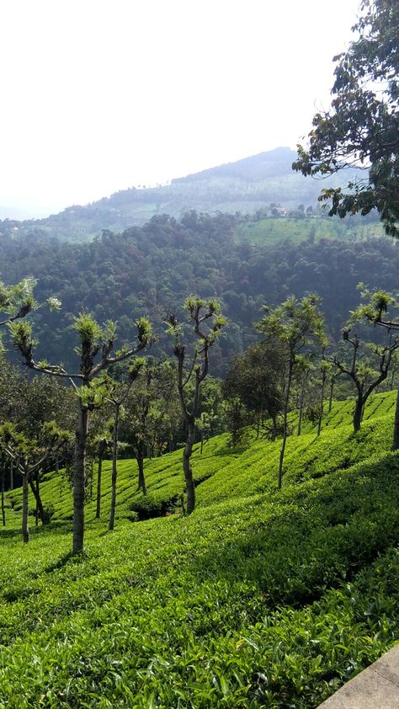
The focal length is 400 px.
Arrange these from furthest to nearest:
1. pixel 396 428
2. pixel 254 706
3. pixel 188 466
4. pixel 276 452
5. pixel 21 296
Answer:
pixel 276 452
pixel 188 466
pixel 396 428
pixel 21 296
pixel 254 706

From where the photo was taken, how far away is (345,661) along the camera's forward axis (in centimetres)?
379

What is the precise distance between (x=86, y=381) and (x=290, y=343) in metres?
9.16

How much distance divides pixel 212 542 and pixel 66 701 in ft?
16.6

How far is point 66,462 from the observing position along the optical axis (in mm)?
31359

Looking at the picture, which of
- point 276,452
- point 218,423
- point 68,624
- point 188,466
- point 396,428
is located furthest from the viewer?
point 218,423

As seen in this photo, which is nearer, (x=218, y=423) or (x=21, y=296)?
(x=21, y=296)

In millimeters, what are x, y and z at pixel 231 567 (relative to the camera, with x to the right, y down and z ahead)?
(540, 3543, 6660)

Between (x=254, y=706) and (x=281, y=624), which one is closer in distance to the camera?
(x=254, y=706)

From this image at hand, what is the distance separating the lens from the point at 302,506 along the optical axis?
9945 mm

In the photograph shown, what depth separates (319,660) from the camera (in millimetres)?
3777

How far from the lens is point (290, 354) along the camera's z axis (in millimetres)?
17062

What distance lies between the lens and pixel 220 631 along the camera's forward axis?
485cm

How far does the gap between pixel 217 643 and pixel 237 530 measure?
17.0 ft

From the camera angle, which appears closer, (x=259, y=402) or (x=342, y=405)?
(x=259, y=402)

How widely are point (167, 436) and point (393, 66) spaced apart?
53.0 m

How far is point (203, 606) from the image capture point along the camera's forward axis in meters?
5.55

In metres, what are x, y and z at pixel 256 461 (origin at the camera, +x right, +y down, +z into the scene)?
(3.76, 7.11, 26.47)

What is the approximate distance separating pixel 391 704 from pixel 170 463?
38.5m

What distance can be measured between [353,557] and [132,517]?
20.4 m

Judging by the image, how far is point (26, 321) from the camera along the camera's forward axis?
10141mm

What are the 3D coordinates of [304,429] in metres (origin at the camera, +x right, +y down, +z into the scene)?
(11.25, 7.99, 42.88)

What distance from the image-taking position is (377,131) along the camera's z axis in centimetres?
1173
